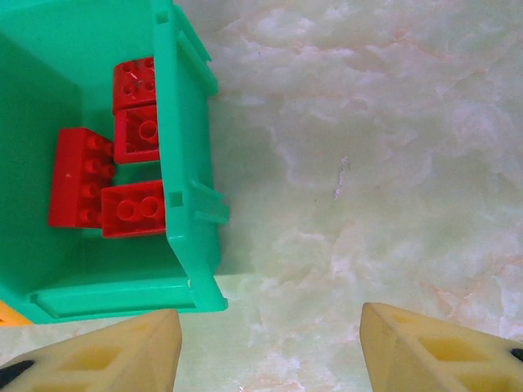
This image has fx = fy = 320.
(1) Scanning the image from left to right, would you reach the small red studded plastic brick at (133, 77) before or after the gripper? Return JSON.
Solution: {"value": "before"}
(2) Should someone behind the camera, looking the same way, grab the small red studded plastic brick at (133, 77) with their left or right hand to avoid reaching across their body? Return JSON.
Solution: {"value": "left"}
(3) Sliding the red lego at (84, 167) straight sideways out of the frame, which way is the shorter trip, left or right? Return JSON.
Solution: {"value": "left"}
